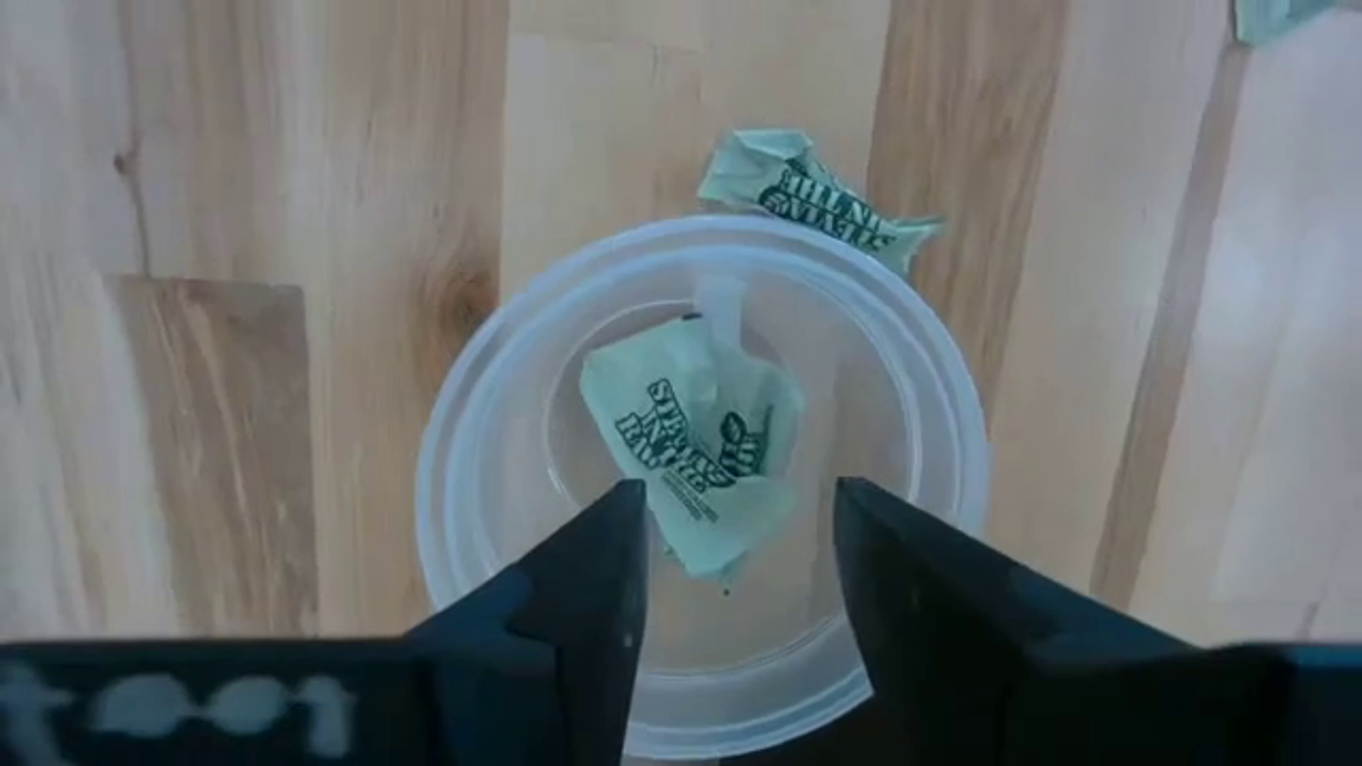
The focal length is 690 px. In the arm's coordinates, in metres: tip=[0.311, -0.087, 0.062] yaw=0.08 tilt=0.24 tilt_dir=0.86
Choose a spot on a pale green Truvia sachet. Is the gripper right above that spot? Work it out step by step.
Pale green Truvia sachet: at (769, 177)
Where the gripper would land: (692, 433)
Offset right in the picture ≈ 0.021 m
Offset up in the picture ≈ 0.059 m
Picture right, in the arm's axes = (cos(yaw), sin(yaw)) = (cos(0.08), sin(0.08)) = (0.997, 0.080)
Picture up, in the arm's axes = (-sin(yaw), cos(yaw)) = (-0.080, 0.997)
Move = offset right × picture right + offset up × picture up = 0.021 × (0.997, 0.080) + 0.059 × (-0.080, 0.997) = (0.016, 0.061) m
New position = tip + move = (0.311, -0.087) + (0.016, 0.061) = (0.327, -0.026) m
Length of the move = √(0.016² + 0.061²) = 0.063 m
Lined up (within 0.02 m)? 0.063 ≥ 0.02, so no
